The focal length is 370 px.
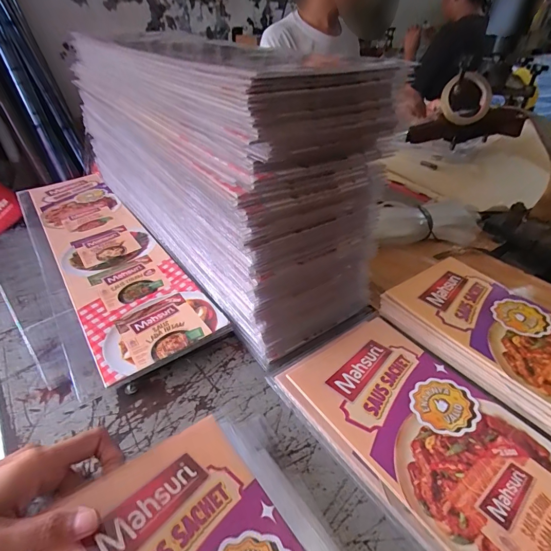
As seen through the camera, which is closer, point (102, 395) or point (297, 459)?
point (297, 459)

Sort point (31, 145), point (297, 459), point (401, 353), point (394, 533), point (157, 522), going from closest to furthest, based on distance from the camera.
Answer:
point (157, 522) → point (394, 533) → point (297, 459) → point (401, 353) → point (31, 145)

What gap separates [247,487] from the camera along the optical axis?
0.244 metres

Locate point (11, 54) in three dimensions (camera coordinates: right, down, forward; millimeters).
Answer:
(-1368, -1147, 1903)

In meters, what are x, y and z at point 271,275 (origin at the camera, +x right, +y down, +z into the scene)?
(-0.003, 0.000, 0.296)

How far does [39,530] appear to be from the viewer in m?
0.194

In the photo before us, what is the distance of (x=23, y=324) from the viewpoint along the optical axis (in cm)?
40.0

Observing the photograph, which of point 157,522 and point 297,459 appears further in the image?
point 297,459

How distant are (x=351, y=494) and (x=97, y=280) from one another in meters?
0.363

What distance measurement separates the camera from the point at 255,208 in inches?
10.03

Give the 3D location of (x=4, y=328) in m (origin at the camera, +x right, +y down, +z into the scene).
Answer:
(-0.290, 0.056, 0.393)

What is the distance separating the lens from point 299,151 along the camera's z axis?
254 mm

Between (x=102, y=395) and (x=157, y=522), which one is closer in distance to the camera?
(x=157, y=522)

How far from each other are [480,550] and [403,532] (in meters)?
0.046

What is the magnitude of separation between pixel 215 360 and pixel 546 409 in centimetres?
28.4

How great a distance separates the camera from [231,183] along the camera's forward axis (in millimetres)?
265

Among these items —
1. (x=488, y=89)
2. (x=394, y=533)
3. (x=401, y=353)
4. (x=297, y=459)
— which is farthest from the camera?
(x=488, y=89)

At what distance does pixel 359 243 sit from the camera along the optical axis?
34.4cm

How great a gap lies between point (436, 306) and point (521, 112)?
1.872 feet

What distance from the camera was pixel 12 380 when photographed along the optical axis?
1.118 ft

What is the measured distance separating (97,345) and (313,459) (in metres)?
0.227

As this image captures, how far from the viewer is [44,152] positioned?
7.426 ft

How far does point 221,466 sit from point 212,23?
9.244 feet
